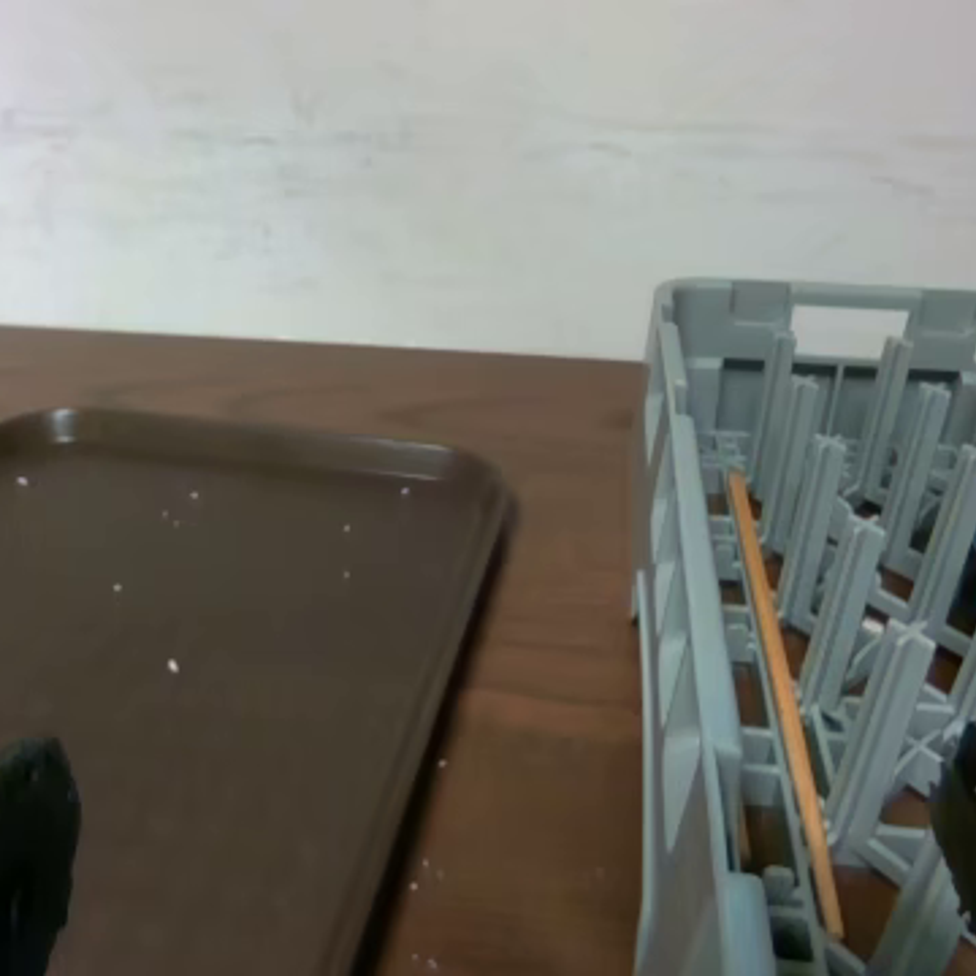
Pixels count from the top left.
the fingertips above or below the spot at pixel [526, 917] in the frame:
above
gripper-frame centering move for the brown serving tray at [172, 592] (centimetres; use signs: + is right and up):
-14.3, -13.2
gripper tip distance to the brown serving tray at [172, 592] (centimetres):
32.4
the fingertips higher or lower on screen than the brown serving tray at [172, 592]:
lower
